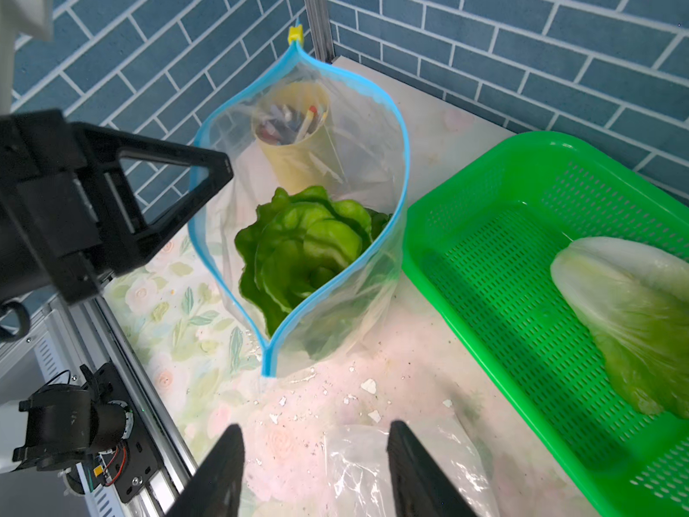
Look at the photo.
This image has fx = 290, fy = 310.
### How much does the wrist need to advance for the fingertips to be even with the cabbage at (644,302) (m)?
0.191 m

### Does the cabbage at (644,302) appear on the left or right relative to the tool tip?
right

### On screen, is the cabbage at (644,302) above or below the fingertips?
above

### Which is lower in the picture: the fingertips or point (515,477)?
point (515,477)

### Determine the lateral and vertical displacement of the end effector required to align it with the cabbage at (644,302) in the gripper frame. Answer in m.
right by 0.342 m, down by 0.074 m

